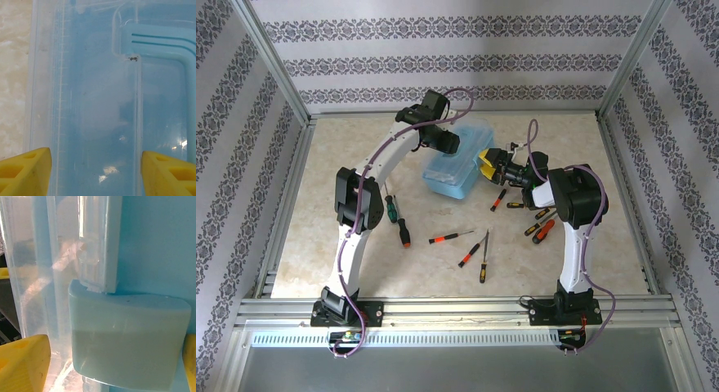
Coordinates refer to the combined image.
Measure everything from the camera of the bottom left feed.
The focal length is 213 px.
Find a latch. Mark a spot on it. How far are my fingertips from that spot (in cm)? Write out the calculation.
Where the fingertips would meet: pixel (116, 344), depth ≈ 9.3 cm
Latch: pixel (128, 337), depth ≈ 8.1 cm
Ahead = object depth - fingertip depth = 8.1 - 9.3 = -1.2 cm
Right of the fingertips ≈ 0.5 cm
Down from the fingertips ≈ -0.8 cm
Distance = √(ahead² + right² + down²) = √((-1.2)² + 0.5² + (-0.8)²) = 1.5 cm
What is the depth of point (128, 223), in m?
0.074
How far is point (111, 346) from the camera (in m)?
0.084
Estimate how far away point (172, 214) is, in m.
0.070
